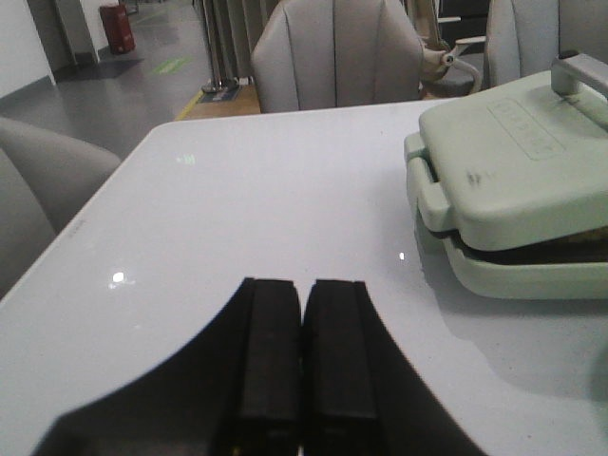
Q: Length of the straight line joining the spot at pixel (592, 351) and the spot at pixel (158, 434)? Give it in mm.
A: 381
Q: Is distance camera to the spot at pixel (504, 20) smaller than 700 mm?
A: No
Q: I need to know which is nearer the camera, the spot at pixel (592, 351) or the spot at pixel (171, 439).
A: spot at pixel (171, 439)
Q: Can you tell how far the spot at pixel (365, 350) is from the camera? Give it in mm.
A: 87
Q: Along the viewing direction, how far away is the spot at pixel (158, 434)? Give it in mm.
A: 60
